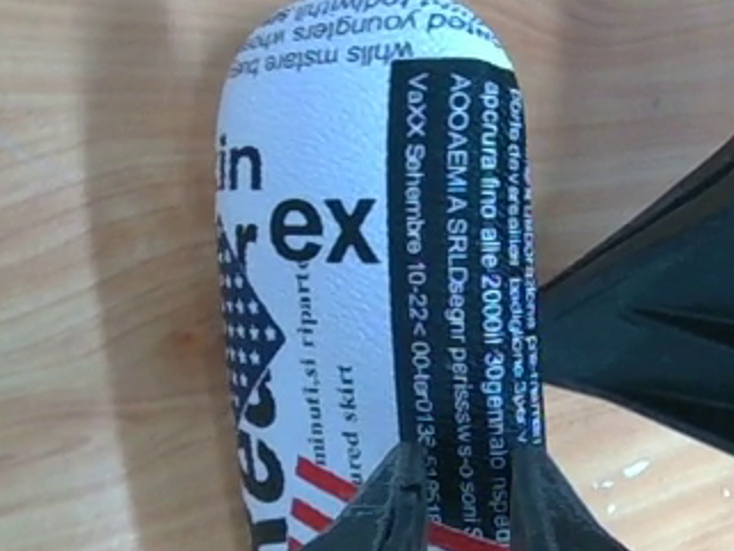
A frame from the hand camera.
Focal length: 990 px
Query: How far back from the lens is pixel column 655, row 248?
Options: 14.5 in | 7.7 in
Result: 7.7 in
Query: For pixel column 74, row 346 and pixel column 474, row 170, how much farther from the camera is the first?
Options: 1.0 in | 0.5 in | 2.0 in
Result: 2.0 in
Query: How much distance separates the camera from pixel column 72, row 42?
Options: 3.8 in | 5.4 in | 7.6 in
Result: 7.6 in
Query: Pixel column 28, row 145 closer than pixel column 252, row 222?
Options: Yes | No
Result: No
